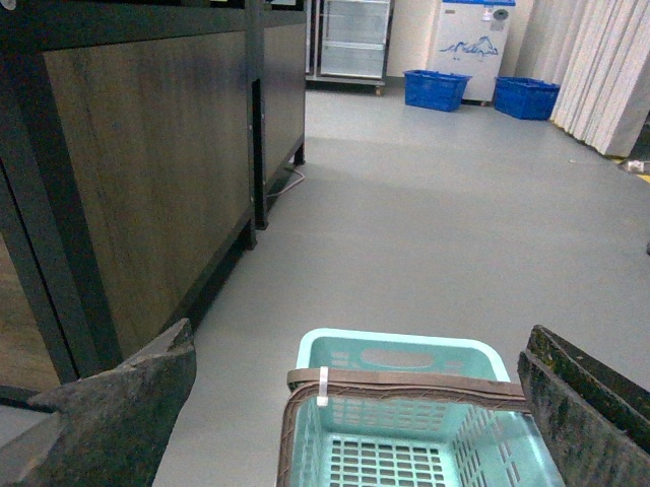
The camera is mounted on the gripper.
- Report the point-to-point distance between the spot at x=64, y=378 and the spot at x=591, y=369. [inches] Answer in a sentence.
- The distance from the spot at x=64, y=378 to the spot at x=591, y=369 is 25.2 in.
- closer one? the spot at x=146, y=275 / the spot at x=591, y=369
Answer in a sentence.
- Weighing the spot at x=146, y=275 against the spot at x=591, y=369 for camera distance, the nearer is the spot at x=591, y=369.
- Seen from the camera, which is farther off, the spot at x=53, y=167 or the spot at x=64, y=378? Answer in a sentence.
- Between the spot at x=53, y=167 and the spot at x=64, y=378, the more distant from the lens is the spot at x=64, y=378.
- dist the spot at x=195, y=276 to the spot at x=368, y=430 in inches? Answer in a sentence.
- The spot at x=368, y=430 lies at a distance from the spot at x=195, y=276 of about 16.6 in.
- Could you estimate how far the spot at x=195, y=276 is from the camera in inches? Answer in a sentence.
- Looking through the camera, the spot at x=195, y=276 is about 30.9 in away.
- Which is nearest the camera out of the spot at x=368, y=430 and the spot at x=553, y=418? Answer in a sentence.
- Between the spot at x=368, y=430 and the spot at x=553, y=418, the one that comes first in depth is the spot at x=553, y=418.
- Using depth, how far is the spot at x=146, y=275 from the spot at x=53, y=167 in inches? Answer in a sentence.
- The spot at x=146, y=275 and the spot at x=53, y=167 are 9.1 in apart.
